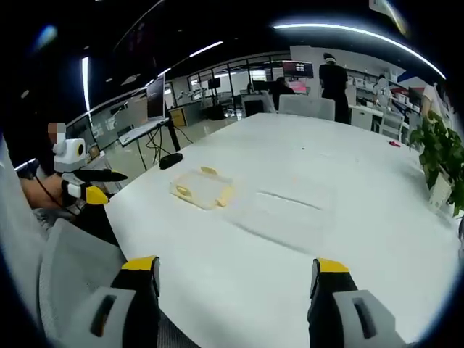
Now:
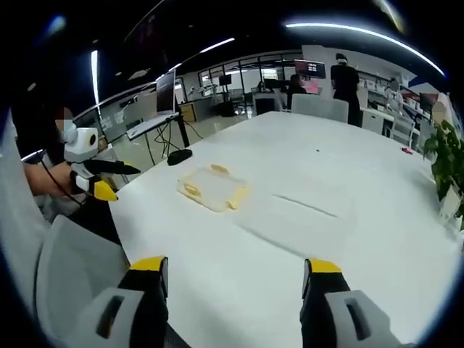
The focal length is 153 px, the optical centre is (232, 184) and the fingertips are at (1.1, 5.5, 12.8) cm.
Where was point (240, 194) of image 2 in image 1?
[229, 193]
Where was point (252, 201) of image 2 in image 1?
[240, 198]
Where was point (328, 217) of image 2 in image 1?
[313, 210]
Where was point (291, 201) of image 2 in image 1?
[278, 197]
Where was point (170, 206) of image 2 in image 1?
[163, 207]
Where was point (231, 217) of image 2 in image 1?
[221, 214]
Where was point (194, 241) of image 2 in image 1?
[186, 238]
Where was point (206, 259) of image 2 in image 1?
[197, 255]
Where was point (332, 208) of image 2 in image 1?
[317, 201]
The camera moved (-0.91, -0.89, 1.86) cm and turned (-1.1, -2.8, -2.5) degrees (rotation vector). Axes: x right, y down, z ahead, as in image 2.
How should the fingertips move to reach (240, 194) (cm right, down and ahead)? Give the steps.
Match in image 1: (229, 193)
Lens distortion: small
Without the rotation = (229, 193) rotated by (1.1, 2.8, 2.5) degrees = (236, 190)
Shift in x = 236 - 240 = -4 px, too small to triangulate
Estimated depth ≈ 33.9 cm
Right of the camera = (x - centre x) × depth / focal length = (240 - 232) × 33.9 / 153 = 1.8 cm
Down from the camera = (y - centre y) × depth / focal length = (194 - 184) × 33.9 / 153 = 2.2 cm
From the fingertips = (right, down, depth) - fingertips = (1.8, 2.2, 33.9) - (1.1, 5.5, 12.8) = (0.7, -3.3, 21.1) cm
Would closing now pinch that exact spot? no
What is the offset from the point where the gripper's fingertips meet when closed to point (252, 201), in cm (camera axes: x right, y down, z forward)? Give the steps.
Match in image 1: (240, 198)
Lens distortion: small
Without the rotation = (240, 198) rotated by (1.1, 2.8, 2.5) degrees = (247, 196)
Shift in x = 247 - 252 = -5 px, too small to triangulate
Estimated depth ≈ 31.9 cm
Right of the camera = (x - centre x) × depth / focal length = (252 - 232) × 31.9 / 153 = 4.2 cm
Down from the camera = (y - centre y) × depth / focal length = (201 - 184) × 31.9 / 153 = 3.5 cm
From the fingertips = (right, down, depth) - fingertips = (4.2, 3.5, 31.9) - (1.1, 5.5, 12.8) = (3.1, -2.0, 19.1) cm
Would closing now pinch that exact spot? no
